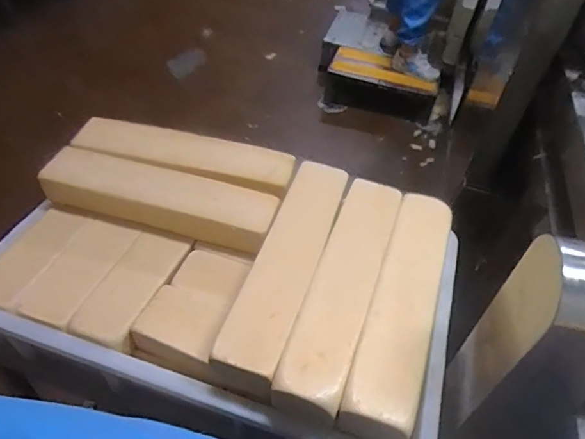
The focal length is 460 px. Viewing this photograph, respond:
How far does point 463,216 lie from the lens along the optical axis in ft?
2.93

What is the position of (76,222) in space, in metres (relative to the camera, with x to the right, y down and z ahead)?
(-0.330, 0.005, 0.715)

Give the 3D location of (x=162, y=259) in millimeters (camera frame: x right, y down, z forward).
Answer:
(-185, 57, 665)

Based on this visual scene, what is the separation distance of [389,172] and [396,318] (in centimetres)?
154.9

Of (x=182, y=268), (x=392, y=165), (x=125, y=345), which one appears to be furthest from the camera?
(x=392, y=165)

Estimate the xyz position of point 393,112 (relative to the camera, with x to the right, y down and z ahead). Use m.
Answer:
(0.494, -0.524, 2.257)

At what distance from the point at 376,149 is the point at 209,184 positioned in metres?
1.53

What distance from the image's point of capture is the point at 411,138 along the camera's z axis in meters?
2.08

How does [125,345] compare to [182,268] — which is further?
[182,268]

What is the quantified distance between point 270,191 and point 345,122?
5.331ft

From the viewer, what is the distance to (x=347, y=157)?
2141mm

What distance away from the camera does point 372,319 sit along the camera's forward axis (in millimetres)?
552

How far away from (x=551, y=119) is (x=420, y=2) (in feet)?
4.92

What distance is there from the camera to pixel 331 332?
539mm

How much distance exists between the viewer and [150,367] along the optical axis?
0.57 metres

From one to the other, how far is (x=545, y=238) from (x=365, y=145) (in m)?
1.76

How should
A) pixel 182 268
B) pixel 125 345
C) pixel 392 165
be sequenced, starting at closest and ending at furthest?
pixel 125 345 → pixel 182 268 → pixel 392 165

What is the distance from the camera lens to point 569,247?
0.40 m

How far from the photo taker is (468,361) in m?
0.55

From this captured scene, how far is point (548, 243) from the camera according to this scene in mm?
419

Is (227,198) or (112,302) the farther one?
(227,198)

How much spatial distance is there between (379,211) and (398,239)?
5.6 cm

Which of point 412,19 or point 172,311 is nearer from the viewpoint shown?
point 172,311
